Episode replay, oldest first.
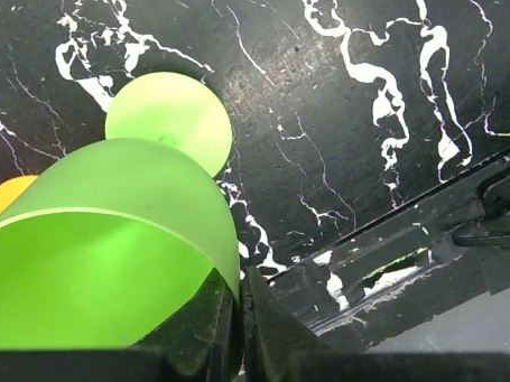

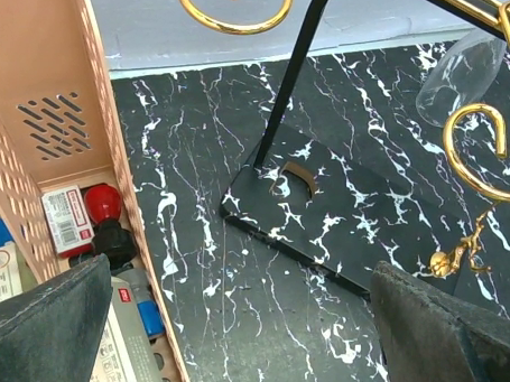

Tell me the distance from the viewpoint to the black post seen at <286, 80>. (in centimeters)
37.6 cm
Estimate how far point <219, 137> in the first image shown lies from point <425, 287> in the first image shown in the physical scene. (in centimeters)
22.6 cm
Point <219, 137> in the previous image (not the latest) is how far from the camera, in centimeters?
27.0 cm
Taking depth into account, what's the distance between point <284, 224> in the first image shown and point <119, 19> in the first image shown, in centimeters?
17.3 cm
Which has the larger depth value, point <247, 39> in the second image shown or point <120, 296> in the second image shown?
point <247, 39> in the second image shown
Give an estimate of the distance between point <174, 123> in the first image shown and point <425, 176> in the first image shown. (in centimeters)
18.5 cm
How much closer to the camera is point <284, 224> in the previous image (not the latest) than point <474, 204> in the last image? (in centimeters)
21.9 cm
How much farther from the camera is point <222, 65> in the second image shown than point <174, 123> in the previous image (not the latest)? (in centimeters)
32.1 cm
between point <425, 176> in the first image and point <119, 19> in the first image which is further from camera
point <425, 176> in the first image
